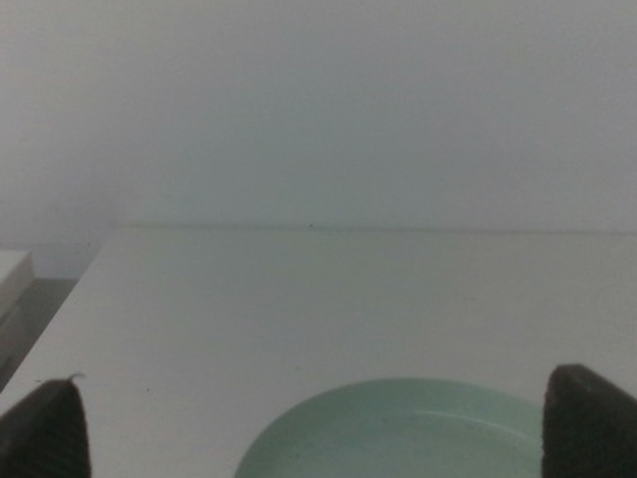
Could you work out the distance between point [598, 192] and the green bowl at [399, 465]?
about 34.8 cm

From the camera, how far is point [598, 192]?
about 62.9 cm

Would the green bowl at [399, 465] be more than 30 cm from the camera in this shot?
yes

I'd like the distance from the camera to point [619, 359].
about 47.3 cm

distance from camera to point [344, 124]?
about 60.7 cm

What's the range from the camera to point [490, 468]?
about 38.0 cm

